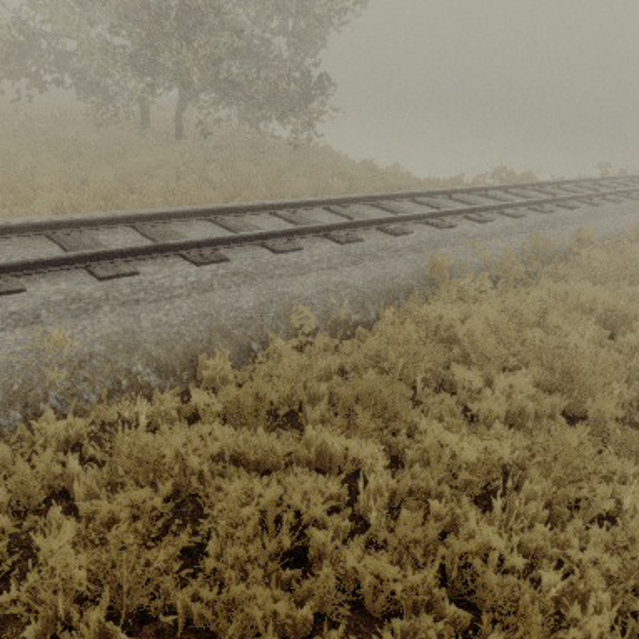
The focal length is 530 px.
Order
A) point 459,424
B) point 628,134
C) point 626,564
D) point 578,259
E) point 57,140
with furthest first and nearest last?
1. point 628,134
2. point 57,140
3. point 578,259
4. point 459,424
5. point 626,564

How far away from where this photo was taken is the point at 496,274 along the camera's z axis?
9715mm

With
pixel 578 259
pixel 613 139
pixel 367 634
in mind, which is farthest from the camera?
pixel 613 139

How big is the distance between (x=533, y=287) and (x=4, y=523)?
8618mm

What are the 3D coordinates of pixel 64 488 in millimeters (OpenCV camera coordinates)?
(-2184, 1445, 4371)

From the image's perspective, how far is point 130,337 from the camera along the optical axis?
5854 mm

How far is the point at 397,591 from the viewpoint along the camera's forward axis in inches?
128

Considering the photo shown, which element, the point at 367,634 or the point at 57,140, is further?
the point at 57,140

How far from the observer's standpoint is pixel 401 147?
32.1 m

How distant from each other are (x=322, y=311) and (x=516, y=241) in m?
6.20

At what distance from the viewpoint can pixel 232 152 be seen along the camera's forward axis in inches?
727

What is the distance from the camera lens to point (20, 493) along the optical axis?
4.03 metres

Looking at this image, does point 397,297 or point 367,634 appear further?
point 397,297

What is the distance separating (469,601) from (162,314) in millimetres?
4556

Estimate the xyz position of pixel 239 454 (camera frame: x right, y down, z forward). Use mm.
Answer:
(-745, 1263, 4819)

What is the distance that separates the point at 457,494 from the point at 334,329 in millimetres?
3203

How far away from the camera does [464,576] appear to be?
369 cm

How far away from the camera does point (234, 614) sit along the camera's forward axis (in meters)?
3.07

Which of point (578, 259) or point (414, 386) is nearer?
point (414, 386)

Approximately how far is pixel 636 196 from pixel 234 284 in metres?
15.6

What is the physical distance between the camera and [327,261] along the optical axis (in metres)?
8.76

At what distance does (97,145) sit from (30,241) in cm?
1127
